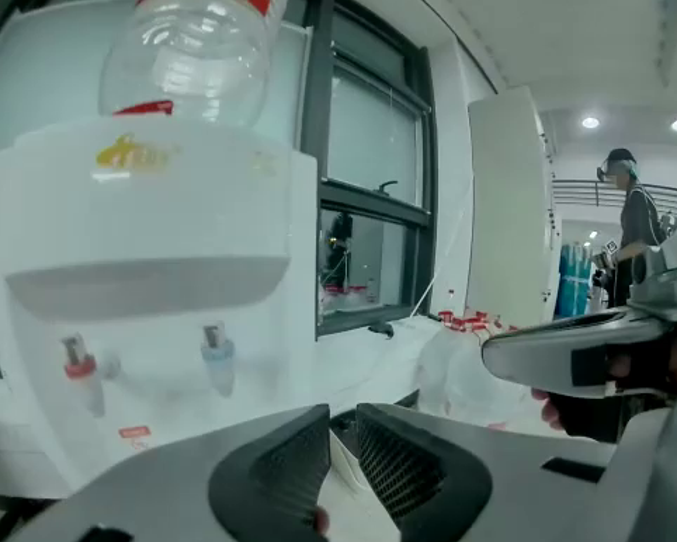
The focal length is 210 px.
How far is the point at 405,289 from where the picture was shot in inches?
57.51

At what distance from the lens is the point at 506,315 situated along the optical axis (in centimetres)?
93.4

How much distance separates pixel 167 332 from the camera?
147 mm

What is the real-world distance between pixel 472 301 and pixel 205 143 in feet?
4.377

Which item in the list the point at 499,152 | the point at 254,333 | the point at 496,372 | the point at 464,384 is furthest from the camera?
the point at 499,152

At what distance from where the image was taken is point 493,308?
39.24 inches

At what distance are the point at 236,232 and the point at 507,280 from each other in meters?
1.255

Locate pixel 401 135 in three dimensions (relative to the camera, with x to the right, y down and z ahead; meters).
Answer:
(0.382, -0.856, 1.215)

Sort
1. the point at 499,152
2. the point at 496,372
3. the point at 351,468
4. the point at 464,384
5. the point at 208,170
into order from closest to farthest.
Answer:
the point at 496,372 → the point at 208,170 → the point at 351,468 → the point at 464,384 → the point at 499,152

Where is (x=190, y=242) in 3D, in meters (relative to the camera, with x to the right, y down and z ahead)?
(-0.100, -0.022, 0.128)

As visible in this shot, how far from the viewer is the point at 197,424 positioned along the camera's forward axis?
155 mm

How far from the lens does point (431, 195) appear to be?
1302mm

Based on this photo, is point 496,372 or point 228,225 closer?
point 496,372

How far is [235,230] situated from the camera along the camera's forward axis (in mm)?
146

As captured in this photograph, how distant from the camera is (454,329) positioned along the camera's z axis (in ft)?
2.698

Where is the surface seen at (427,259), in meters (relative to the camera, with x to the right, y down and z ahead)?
(0.590, -0.089, 1.353)

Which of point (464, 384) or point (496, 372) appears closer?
point (496, 372)

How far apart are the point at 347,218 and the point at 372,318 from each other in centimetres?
55.9

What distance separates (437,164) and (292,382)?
1.538 meters

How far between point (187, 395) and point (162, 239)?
0.145m

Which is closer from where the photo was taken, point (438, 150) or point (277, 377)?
point (277, 377)

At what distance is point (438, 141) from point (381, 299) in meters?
1.164

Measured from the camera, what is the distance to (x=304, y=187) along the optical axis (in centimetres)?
18.0
